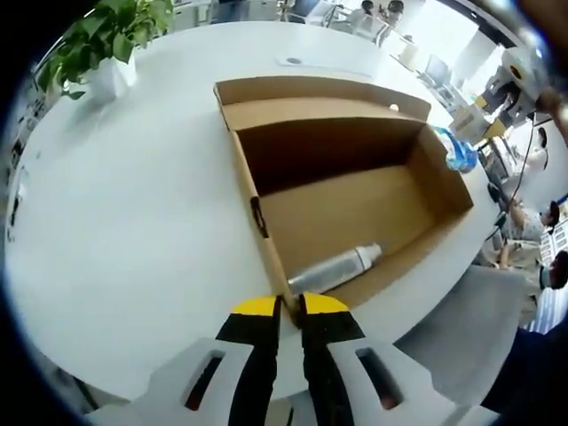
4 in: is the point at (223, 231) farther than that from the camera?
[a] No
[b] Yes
[b] Yes
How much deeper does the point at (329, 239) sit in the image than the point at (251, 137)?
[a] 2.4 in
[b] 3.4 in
[a] 2.4 in
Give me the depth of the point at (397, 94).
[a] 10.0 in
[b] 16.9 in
[a] 10.0 in
